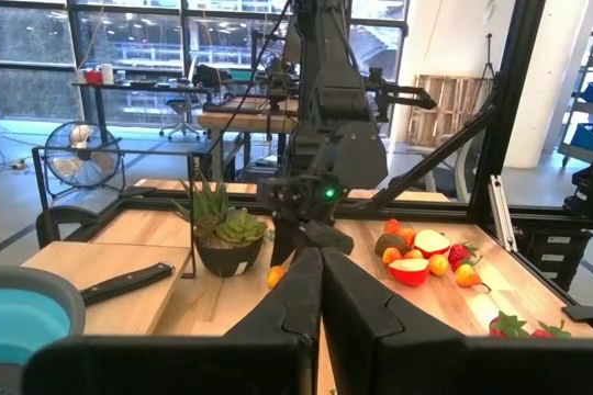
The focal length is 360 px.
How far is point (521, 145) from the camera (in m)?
3.821
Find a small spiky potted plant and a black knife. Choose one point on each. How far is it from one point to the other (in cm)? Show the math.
Small spiky potted plant: pixel (230, 230), depth: about 50.4 cm
Black knife: pixel (140, 279), depth: about 40.7 cm
Difference across the image: about 9.9 cm
Depth difference = 50.4 - 40.7 = 9.7 cm
Distance = sqrt(difference across the image^2 + depth difference^2) = sqrt(9.9^2 + 9.7^2) = 13.9 cm
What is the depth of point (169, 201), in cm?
73.6
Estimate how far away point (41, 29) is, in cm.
363.2
